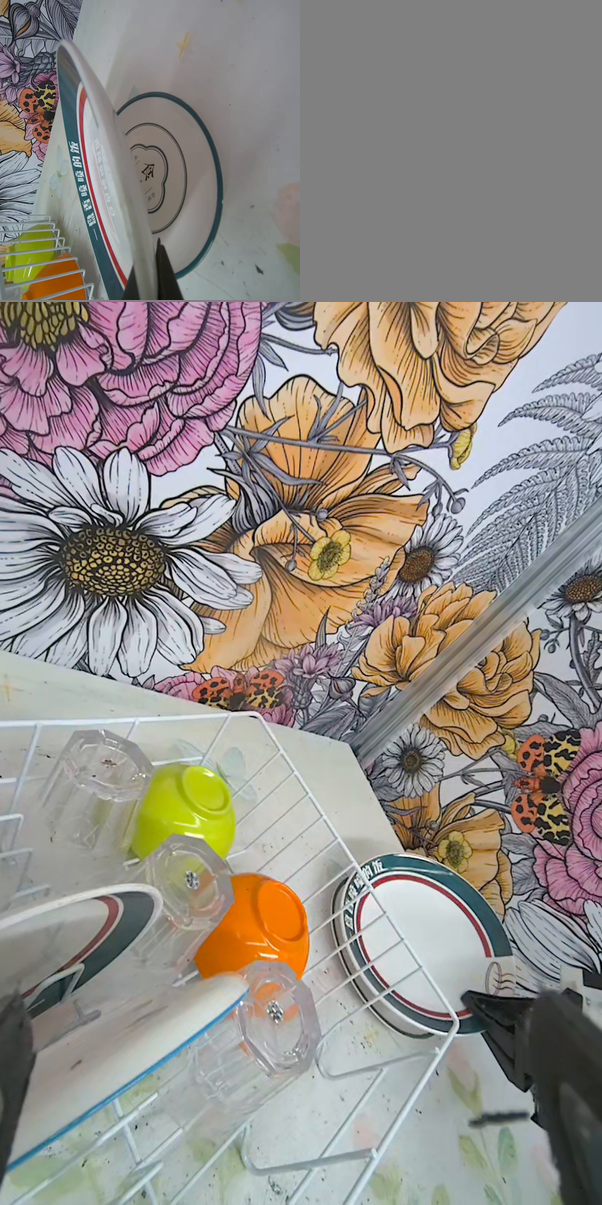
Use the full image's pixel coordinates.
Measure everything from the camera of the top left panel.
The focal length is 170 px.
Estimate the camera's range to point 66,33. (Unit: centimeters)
Its depth is about 39.3 cm.

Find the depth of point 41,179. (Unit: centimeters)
That's 46.7 cm.

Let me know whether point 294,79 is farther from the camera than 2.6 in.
Yep.

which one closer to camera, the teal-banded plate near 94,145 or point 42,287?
the teal-banded plate near 94,145

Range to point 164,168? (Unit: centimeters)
17.7 cm, roughly.

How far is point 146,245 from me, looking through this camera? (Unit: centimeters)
6.7 cm from the camera.

